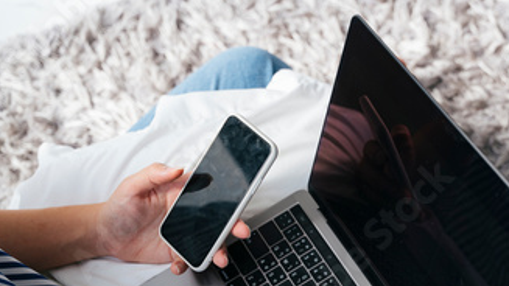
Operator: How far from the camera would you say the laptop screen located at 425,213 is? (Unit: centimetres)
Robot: The depth is 84.7 centimetres.
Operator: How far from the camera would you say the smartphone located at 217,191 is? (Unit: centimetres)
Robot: The depth is 94.8 centimetres.
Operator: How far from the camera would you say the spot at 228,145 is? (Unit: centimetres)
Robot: The depth is 94.8 centimetres.
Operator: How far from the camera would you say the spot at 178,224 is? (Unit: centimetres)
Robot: The depth is 96.2 centimetres.
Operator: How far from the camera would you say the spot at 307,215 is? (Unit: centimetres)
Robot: The depth is 99.0 centimetres.
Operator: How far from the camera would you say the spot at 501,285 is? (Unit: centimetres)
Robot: The depth is 79.1 centimetres.
